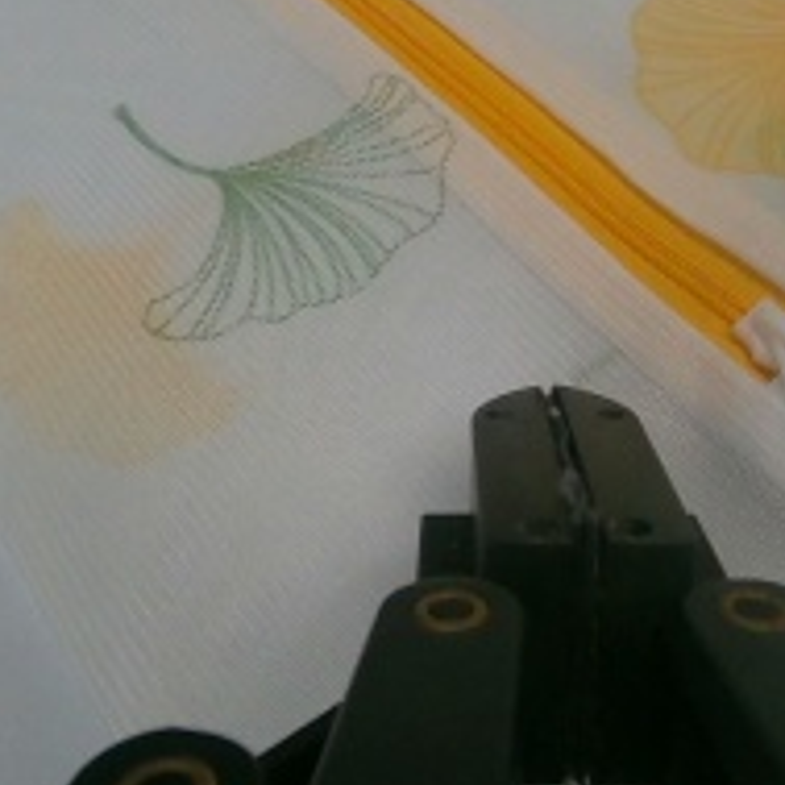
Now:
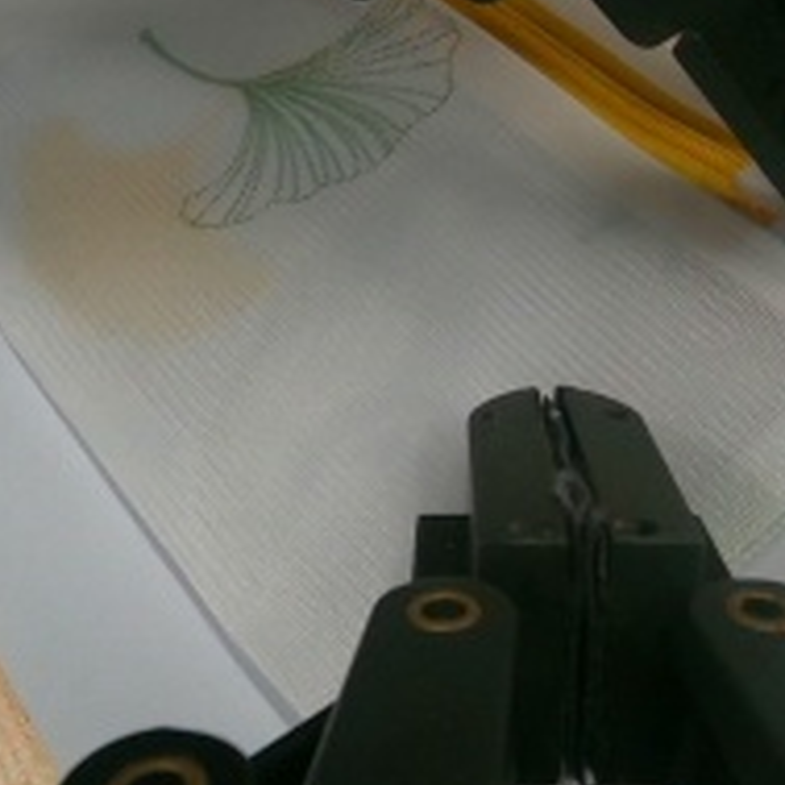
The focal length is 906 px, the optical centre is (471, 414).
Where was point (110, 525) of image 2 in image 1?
[52, 670]
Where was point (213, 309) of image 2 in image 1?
[176, 430]
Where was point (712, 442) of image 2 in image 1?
hidden
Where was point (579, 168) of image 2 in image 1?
[573, 297]
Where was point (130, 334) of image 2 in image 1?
[86, 452]
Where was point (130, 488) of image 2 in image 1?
[77, 629]
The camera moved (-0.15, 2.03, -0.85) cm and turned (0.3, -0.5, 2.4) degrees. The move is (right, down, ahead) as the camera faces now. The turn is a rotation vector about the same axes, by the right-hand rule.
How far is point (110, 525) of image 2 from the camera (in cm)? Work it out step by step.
Match in image 1: (52, 670)
Lens distortion: small
With the camera's turn undone = (52, 670) rotated by (-0.3, 0.5, -2.4) degrees = (72, 691)
Shift in y = 691 − 525 = 166 px
Pixels from centre = 691 − 414 = 277 px
Depth = (focal length × move down − pixels from centre × move ahead) ÷ shift = (906 × 2.03 − 277 × (-0.85)) ÷ 166 = (1839.18 − (-235.45)) ÷ 166 = 2074.63 ÷ 166 = 12.5 cm
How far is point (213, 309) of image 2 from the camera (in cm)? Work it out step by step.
Match in image 1: (176, 430)
Lens distortion: small
With the camera's turn undone = (176, 430) rotated by (-0.3, 0.5, -2.4) degrees = (186, 447)
Shift in y = 447 − 309 = 138 px
Pixels from centre = 447 − 414 = 33 px
Depth = (focal length × move down − pixels from centre × move ahead) ÷ shift = (906 × 2.03 − 33 × (-0.85)) ÷ 138 = (1839.18 − (-28.05)) ÷ 138 = 1867.23 ÷ 138 = 13.5 cm
